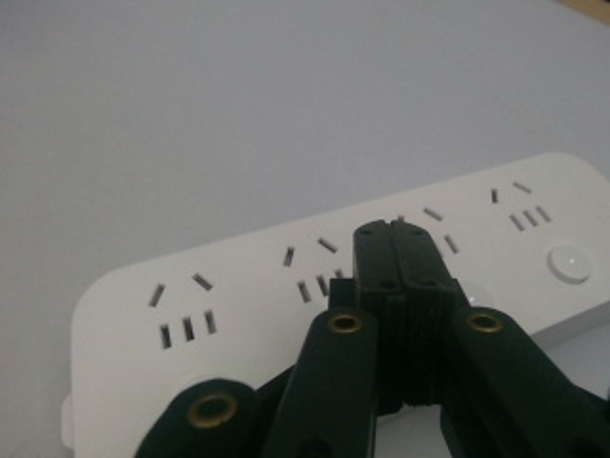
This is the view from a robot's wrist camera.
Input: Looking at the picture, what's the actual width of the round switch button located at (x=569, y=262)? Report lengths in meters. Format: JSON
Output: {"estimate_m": 0.015}
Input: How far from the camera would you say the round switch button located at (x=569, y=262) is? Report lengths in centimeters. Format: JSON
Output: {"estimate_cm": 14.6}
